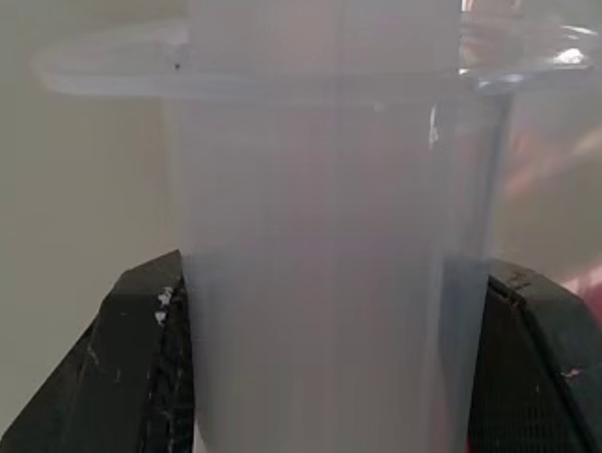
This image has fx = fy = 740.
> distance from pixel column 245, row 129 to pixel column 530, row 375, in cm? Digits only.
3.7
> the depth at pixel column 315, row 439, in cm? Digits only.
8.6
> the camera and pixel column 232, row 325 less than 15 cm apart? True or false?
true
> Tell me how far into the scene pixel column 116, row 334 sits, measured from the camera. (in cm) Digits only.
7.2
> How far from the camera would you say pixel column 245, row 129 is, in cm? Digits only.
7.6
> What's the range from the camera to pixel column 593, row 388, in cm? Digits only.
6.7
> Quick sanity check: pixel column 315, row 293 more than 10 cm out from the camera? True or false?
false
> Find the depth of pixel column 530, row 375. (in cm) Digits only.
7.3
